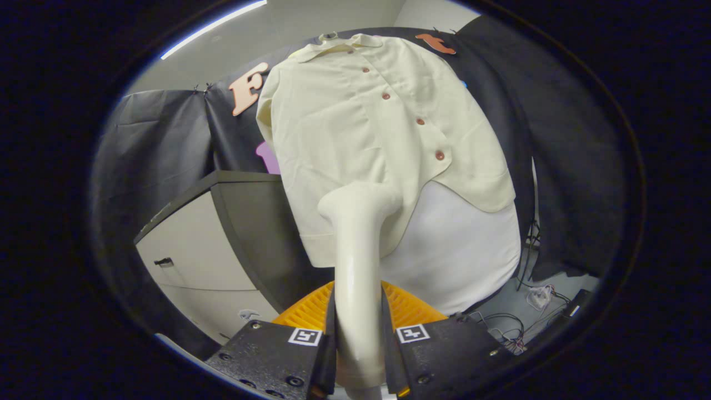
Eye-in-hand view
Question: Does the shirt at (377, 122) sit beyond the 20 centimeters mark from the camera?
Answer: yes

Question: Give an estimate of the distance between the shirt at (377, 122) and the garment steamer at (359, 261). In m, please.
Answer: Best guess: 0.256 meters.

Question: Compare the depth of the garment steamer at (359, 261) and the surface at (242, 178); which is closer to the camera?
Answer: The garment steamer at (359, 261) is closest.

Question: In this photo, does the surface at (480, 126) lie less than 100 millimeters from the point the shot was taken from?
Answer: no

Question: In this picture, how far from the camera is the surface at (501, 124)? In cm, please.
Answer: Maybe 51.6 centimeters.

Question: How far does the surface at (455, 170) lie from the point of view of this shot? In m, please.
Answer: It's 0.262 meters away.

